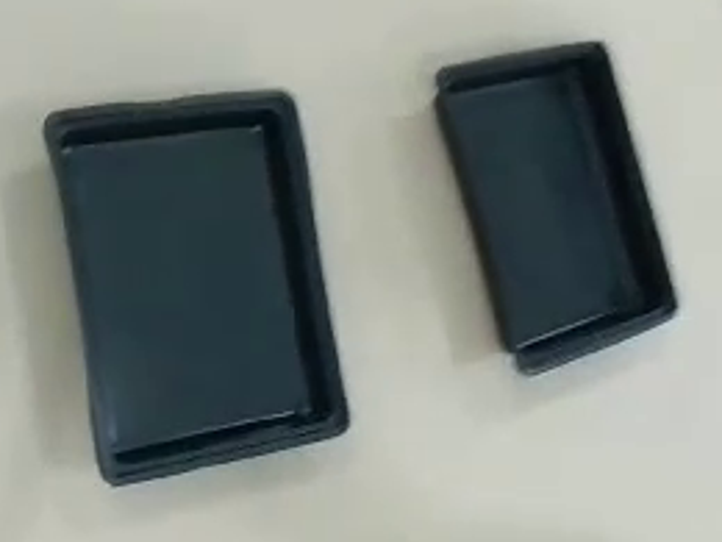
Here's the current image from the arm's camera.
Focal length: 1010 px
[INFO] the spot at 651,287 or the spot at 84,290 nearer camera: spot at 84,290
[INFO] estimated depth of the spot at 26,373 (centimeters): 49.5
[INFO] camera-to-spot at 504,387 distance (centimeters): 61.7
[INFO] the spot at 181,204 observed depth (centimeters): 53.7
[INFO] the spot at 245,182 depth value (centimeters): 55.3
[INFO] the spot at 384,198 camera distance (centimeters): 59.2
